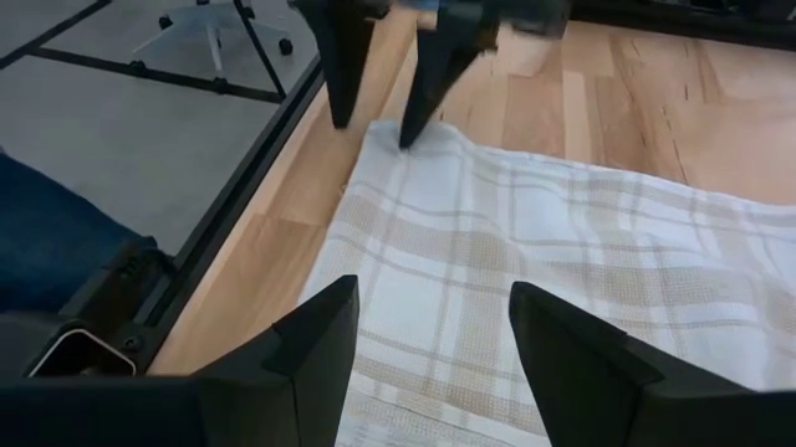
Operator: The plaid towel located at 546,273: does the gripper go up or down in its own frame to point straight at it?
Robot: down
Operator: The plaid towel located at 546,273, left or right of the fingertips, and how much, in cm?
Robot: 6.7 to the right
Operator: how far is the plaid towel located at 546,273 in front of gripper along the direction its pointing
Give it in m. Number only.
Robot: 0.094
